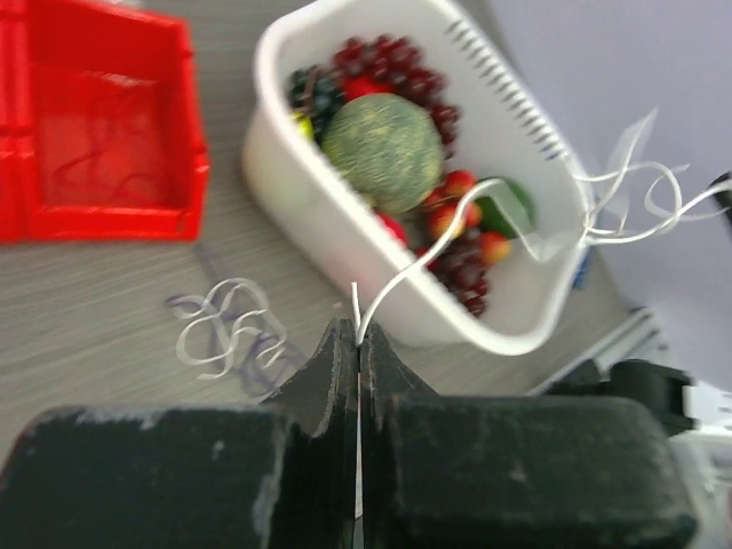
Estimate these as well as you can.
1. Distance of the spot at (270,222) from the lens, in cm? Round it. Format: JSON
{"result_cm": 45}
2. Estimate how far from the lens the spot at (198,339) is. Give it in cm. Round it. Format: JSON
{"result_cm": 38}
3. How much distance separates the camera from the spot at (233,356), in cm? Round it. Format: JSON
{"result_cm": 39}
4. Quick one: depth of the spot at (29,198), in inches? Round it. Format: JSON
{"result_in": 12}
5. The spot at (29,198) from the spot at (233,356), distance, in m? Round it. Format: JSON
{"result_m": 0.19}
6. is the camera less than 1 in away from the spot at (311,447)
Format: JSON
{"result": false}
